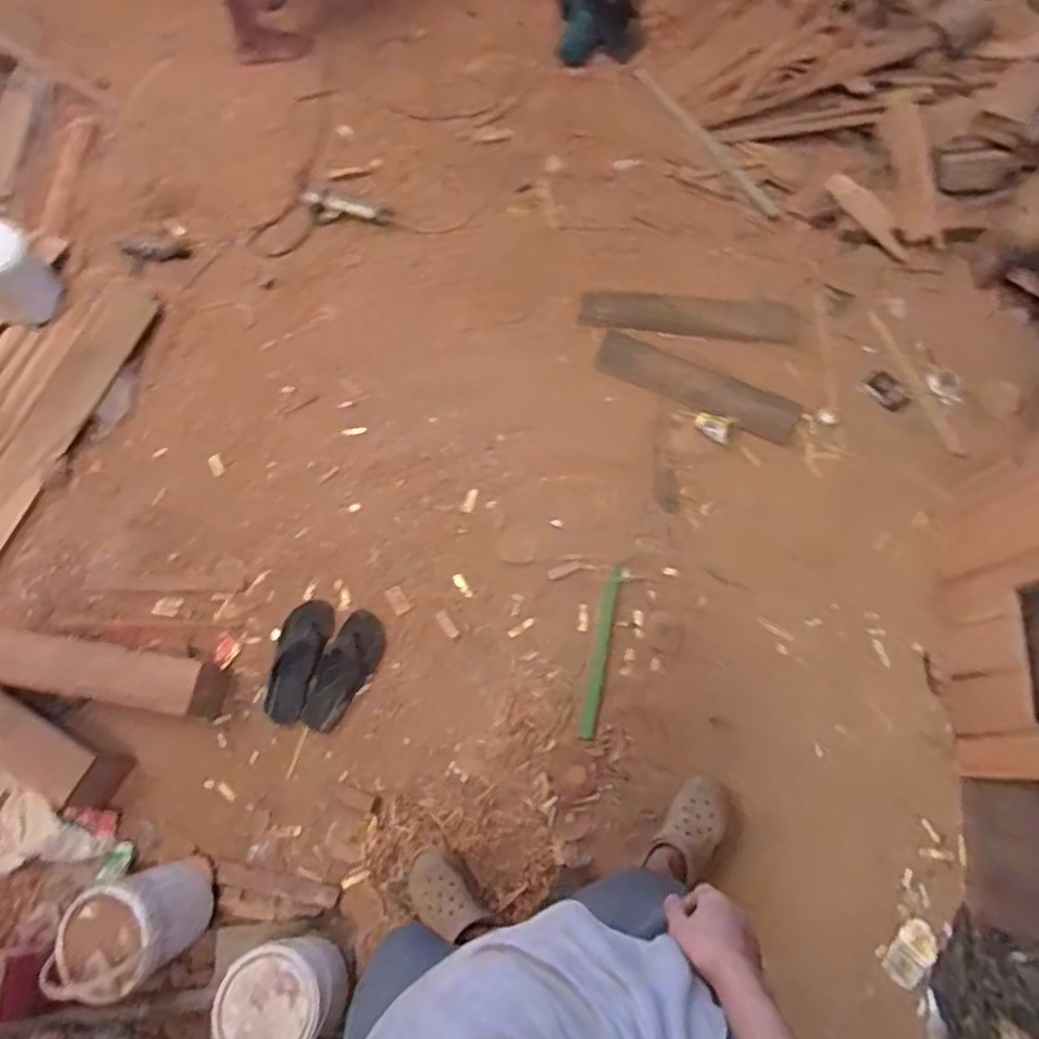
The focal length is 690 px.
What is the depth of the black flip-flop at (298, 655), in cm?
155.9
